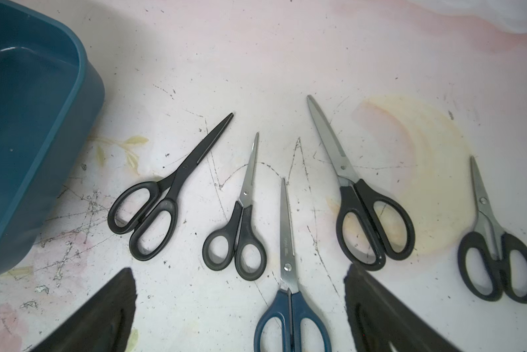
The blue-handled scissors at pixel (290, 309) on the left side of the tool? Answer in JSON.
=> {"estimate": false}
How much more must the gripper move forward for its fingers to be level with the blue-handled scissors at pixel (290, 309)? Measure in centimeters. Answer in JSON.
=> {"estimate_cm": 6.2}
